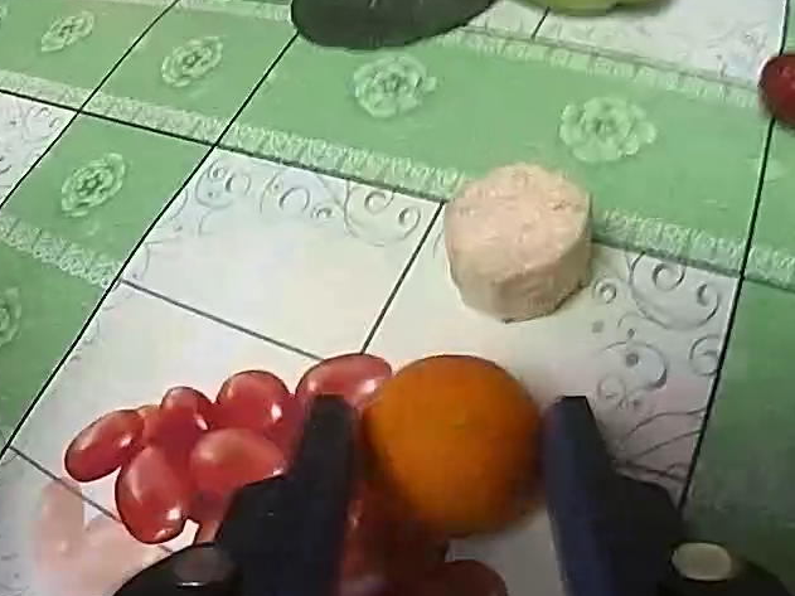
**Is the beige cut chunk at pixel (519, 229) narrower than 5.2 centimeters or not? Write 1 for yes and 0 for no.**
1

**Without touching the camera, which way should the beige cut chunk be moved sideways so that it's centred horizontally in the frame?**
left

**Which 3D move takes the orange at pixel (449, 429) to the beige cut chunk at pixel (519, 229), stated as camera left/right, up/down and forward/back distances?**
right by 1.3 centimeters; up by 2.9 centimeters; forward by 3.2 centimeters

